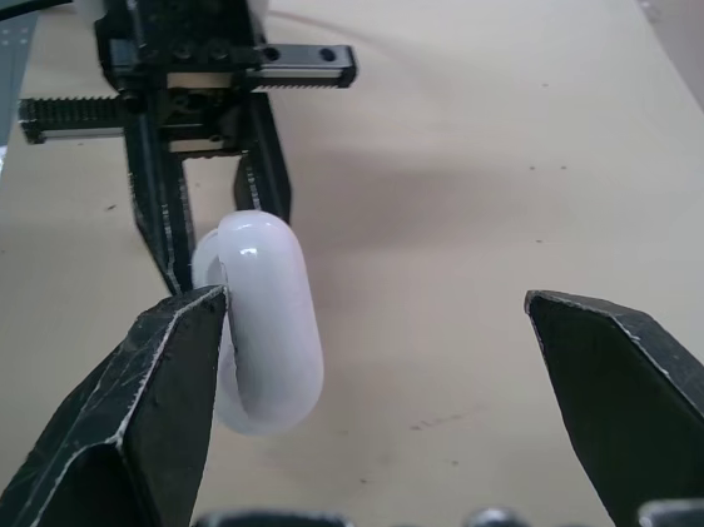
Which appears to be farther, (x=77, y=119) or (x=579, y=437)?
(x=77, y=119)

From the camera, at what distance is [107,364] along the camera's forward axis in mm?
68

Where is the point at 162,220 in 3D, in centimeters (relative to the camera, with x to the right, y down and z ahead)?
(-5.1, -1.1, 13.1)

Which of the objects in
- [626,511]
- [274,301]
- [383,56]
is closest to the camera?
[626,511]

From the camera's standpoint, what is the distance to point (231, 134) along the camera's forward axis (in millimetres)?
159

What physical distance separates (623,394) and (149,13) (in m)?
0.147

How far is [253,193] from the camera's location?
14.3cm

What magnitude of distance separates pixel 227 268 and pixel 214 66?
0.227ft

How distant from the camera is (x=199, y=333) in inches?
3.29

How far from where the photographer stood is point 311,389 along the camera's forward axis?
111 mm

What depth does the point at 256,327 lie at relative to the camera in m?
0.106

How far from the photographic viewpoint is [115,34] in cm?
14.4

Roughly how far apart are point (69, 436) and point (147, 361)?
0.042ft

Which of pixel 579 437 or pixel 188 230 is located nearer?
pixel 579 437

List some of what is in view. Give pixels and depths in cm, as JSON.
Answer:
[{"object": "case", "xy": [271, 322], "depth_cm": 10.5}]

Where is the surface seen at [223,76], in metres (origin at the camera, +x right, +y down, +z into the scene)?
(-0.038, -0.056, 0.145)

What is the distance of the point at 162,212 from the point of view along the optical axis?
132 millimetres

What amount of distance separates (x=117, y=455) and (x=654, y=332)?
7.6 centimetres
